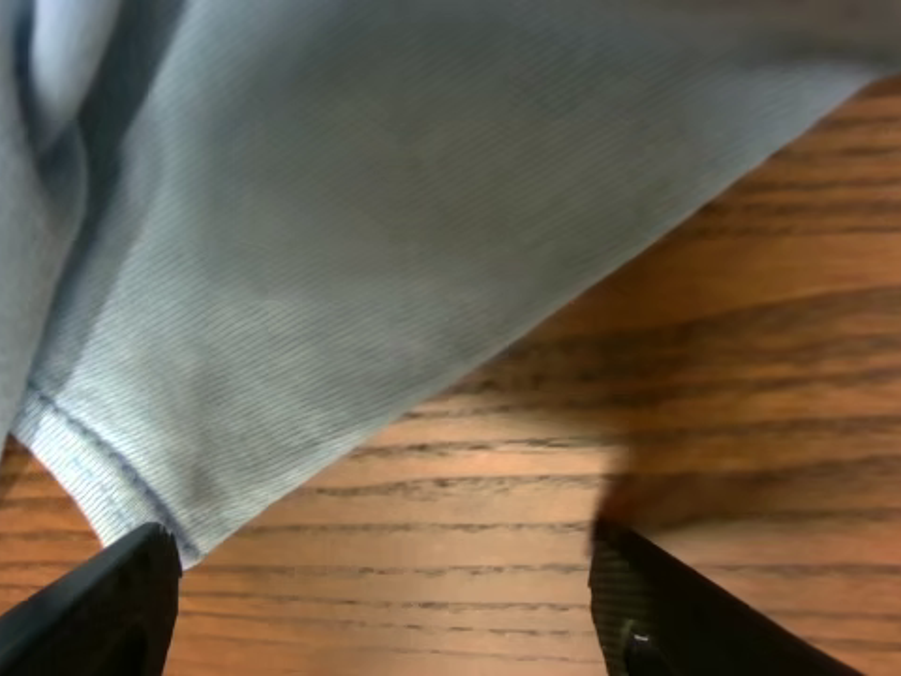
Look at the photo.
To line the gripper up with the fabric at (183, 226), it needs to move 1 inch left.
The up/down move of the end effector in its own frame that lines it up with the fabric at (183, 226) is 2 inches up.
